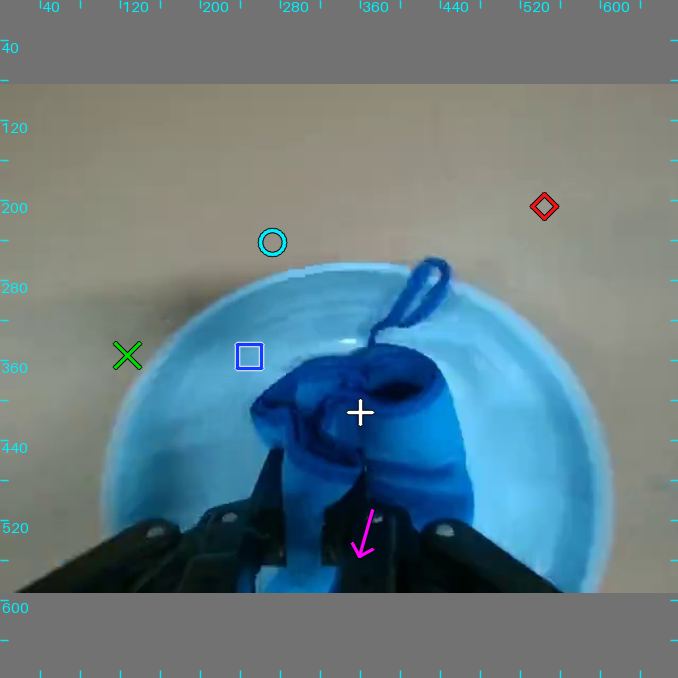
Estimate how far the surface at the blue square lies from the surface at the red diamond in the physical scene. 5.5 inches
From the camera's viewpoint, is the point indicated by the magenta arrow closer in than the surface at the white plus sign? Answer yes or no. yes
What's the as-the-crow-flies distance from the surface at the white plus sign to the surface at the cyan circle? 3.3 inches
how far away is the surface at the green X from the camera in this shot 7.1 inches
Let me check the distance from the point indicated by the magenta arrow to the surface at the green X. 5.6 inches
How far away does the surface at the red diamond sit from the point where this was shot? 6.8 inches
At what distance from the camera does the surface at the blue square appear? 6.7 inches
